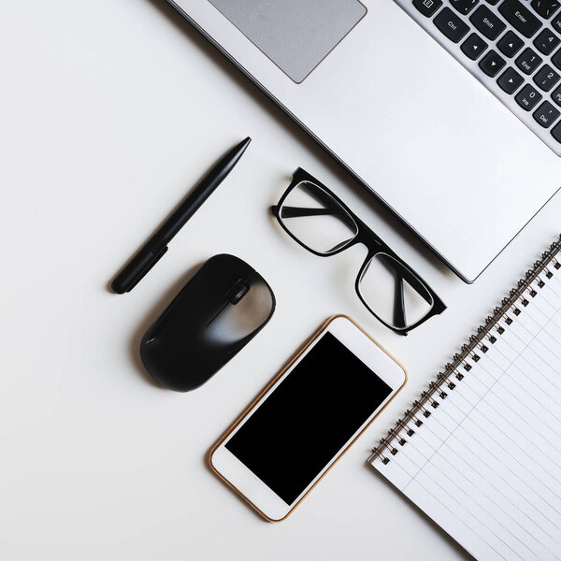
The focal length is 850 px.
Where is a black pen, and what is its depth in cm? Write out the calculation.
Pixel: (175, 222)
Edges: (117, 292), (250, 138)
Span in the image = sqrt((250 - 117)**2 + (292 - 138)**2) = 203 px
Physical span ~ 13.6 cm
Depth = focal length * physical span / span in the image = 850 * 13.6 / 203 = 56.9 cm
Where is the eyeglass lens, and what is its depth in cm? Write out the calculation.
Pixel: (317, 219)
Edges: (287, 195), (348, 243)
Span in the image = sqrt((348 - 287)**2 + (243 - 195)**2) = 78 px
Physical span ~ 5.4 cm
Depth = focal length * physical span / span in the image = 850 * 5.4 / 78 = 58.8 cm
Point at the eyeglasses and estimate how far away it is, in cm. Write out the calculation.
Pixel: (344, 233)
Edges: (288, 188), (426, 319)
Span in the image = sqrt((426 - 288)**2 + (319 - 188)**2) = 190 px
Physical span ~ 13.4 cm
Depth = focal length * physical span / span in the image = 850 * 13.4 / 190 = 59.9 cm
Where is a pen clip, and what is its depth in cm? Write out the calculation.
Pixel: (136, 269)
Edges: (114, 291), (165, 245)
Span in the image = sqrt((165 - 114)**2 + (291 - 245)**2) = 69 px
Physical span ~ 4.6 cm
Depth = focal length * physical span / span in the image = 850 * 4.6 / 69 = 56.7 cm
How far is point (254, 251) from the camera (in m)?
0.592
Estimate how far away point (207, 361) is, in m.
0.566
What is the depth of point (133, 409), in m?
0.585
